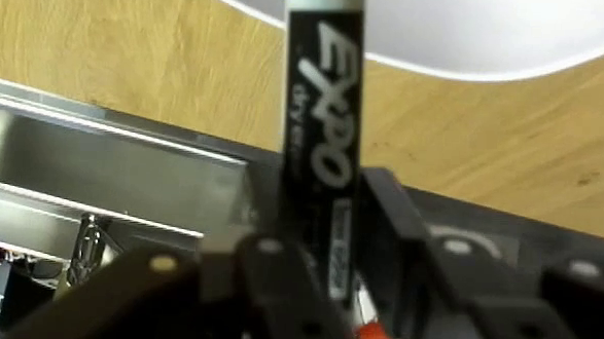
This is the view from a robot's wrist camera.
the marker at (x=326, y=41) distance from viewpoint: 16.2 cm.
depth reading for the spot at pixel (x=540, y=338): 10.4 cm.
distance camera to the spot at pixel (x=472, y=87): 49.3 cm.
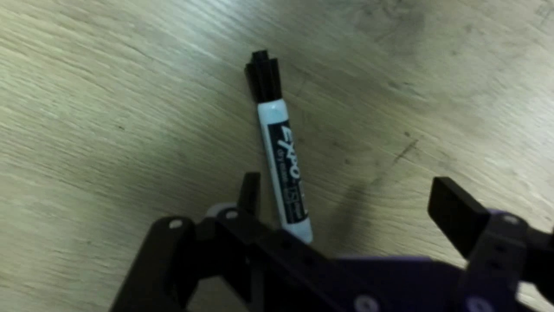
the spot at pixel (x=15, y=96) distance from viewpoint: 17.9 cm.
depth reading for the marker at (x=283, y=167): 20.2 cm.
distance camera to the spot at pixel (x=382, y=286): 8.5 cm.
